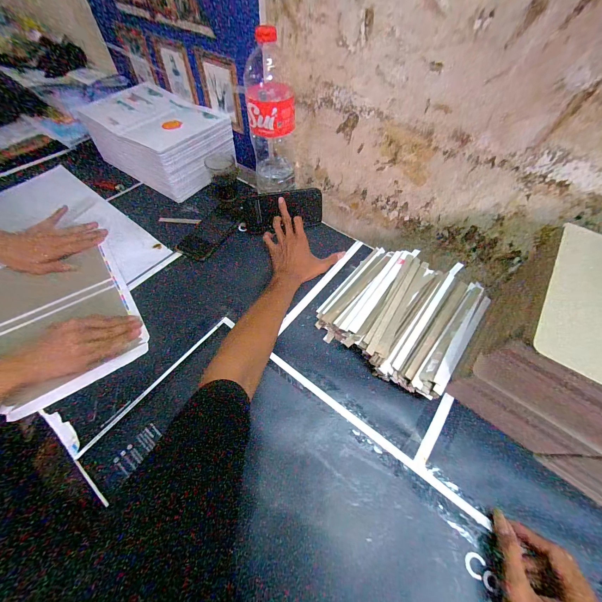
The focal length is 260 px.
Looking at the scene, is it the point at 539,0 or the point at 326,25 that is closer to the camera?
the point at 539,0

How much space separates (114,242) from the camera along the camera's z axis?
565 millimetres

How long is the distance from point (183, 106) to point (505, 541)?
99.1cm

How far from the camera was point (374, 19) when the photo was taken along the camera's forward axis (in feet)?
1.253

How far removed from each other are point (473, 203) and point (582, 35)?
0.216 m

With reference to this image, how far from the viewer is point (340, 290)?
1.689ft

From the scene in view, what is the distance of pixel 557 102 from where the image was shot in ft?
1.102

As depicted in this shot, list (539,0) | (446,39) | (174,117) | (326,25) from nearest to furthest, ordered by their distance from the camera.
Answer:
(539,0) → (446,39) → (326,25) → (174,117)

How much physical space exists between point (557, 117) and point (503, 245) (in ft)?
0.663

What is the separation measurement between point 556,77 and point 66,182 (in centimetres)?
96.3

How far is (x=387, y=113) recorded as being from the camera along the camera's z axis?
17.85 inches

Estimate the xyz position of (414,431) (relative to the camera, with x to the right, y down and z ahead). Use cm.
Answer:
(16.4, 18.8, 38.2)

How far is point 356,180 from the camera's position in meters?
0.572

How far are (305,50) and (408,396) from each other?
604 mm

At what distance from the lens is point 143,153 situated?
1.899 feet

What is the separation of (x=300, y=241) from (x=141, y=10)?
0.630 m

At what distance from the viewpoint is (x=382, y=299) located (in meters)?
0.452

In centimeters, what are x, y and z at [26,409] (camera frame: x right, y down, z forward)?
(-40.0, 15.8, 38.6)

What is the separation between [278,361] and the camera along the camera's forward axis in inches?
16.95

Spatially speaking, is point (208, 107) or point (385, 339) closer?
point (385, 339)

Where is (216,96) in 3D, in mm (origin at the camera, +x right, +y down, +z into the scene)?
(-202, -491, 634)

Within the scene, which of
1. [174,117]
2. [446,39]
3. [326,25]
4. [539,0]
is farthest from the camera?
[174,117]
